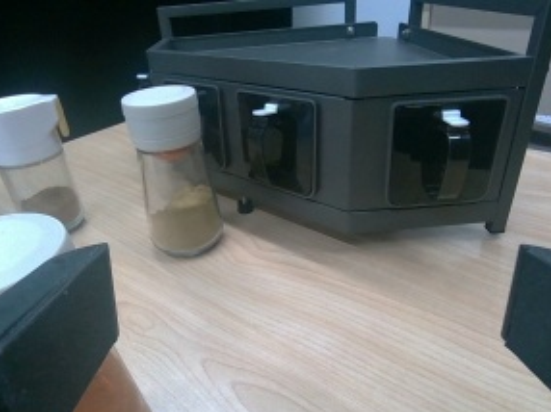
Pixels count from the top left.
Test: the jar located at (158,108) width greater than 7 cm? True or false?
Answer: False.
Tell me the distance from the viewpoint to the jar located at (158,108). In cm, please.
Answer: 31.1
